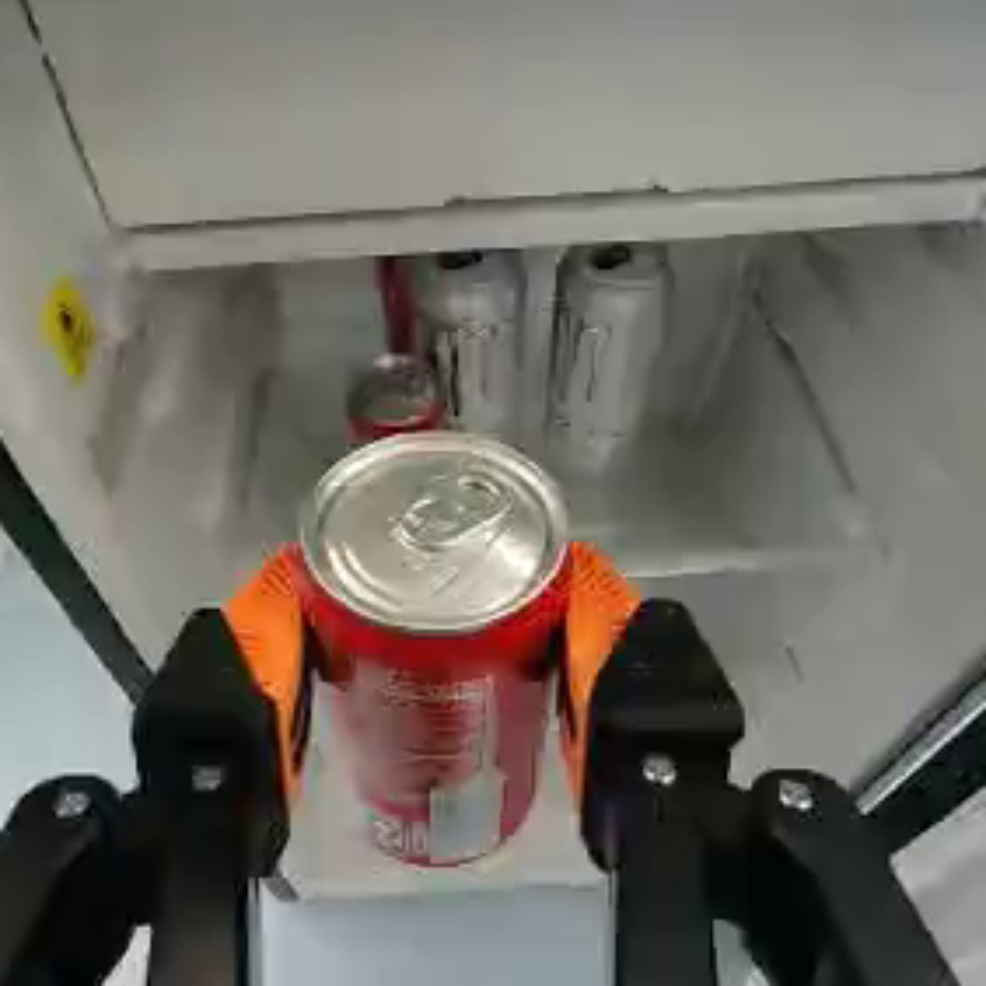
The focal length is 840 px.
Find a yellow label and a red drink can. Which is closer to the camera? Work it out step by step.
Yellow label: pixel (71, 333), depth ≈ 28.9 cm
Red drink can: pixel (396, 393), depth ≈ 45.5 cm
Depths: 28.9 < 45.5
Closer to the camera: yellow label
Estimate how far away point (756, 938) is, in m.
0.119
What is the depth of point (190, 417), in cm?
42.1
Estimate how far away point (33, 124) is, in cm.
25.2
